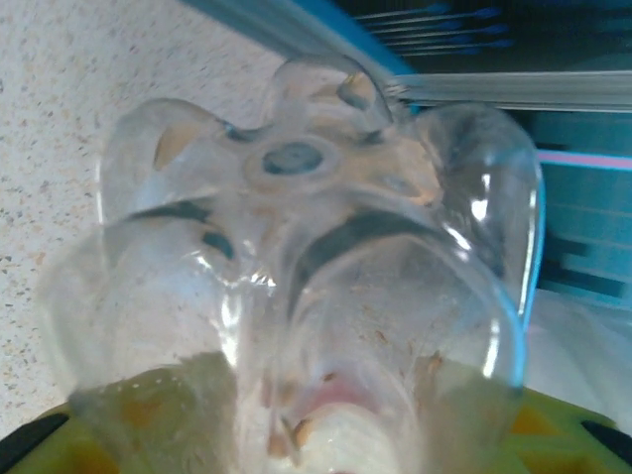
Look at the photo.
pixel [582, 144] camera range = 47.7 centimetres
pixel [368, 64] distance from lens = 49.6 centimetres
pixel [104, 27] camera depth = 21.7 centimetres
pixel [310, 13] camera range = 35.2 centimetres
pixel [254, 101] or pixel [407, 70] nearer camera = Pixel [254, 101]
